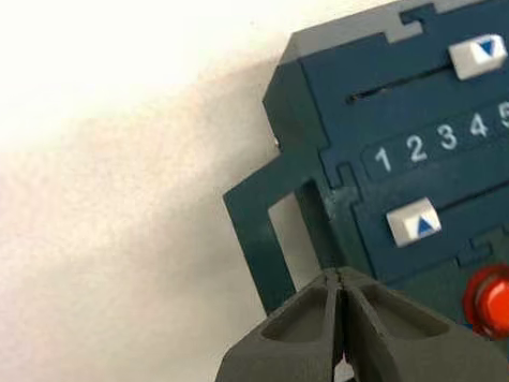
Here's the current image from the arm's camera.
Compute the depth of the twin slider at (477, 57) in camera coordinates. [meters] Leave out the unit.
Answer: 0.184
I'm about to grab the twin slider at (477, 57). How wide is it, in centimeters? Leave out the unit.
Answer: 1.5
